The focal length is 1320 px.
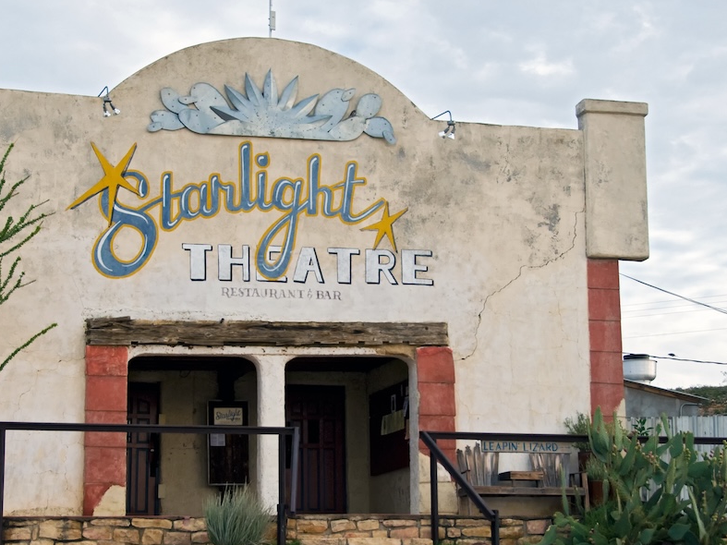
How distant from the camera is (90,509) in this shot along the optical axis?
46.7 feet

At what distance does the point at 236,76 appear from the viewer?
15.7 meters

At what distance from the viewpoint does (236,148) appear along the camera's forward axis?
15.6 m

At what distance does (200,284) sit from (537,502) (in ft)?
15.2

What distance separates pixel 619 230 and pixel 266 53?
4.83 m

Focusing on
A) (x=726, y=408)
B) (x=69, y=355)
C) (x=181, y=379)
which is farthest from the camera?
(x=726, y=408)

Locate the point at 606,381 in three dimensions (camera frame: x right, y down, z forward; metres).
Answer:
(2.95, 1.33, 16.06)

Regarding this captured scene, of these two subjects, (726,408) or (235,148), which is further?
(726,408)

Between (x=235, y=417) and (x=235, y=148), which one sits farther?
(x=235, y=417)

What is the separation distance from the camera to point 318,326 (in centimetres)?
1533

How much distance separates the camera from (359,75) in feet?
52.8

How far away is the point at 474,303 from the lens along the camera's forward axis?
15867 millimetres

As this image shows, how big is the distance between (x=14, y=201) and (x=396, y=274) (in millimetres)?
4506

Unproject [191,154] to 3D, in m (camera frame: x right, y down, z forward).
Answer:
(-2.01, -1.38, 15.40)

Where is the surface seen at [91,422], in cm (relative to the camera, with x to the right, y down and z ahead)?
(-300, 166, 1445)

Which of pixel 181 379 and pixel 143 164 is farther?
pixel 181 379

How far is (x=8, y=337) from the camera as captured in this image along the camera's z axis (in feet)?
47.6

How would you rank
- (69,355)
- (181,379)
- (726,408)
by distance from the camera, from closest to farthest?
(69,355)
(181,379)
(726,408)

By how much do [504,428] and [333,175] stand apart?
363cm

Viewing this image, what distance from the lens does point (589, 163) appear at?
1646cm

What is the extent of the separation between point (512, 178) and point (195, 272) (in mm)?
4096

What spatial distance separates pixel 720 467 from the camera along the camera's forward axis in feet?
42.0

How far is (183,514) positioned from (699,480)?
7731 millimetres
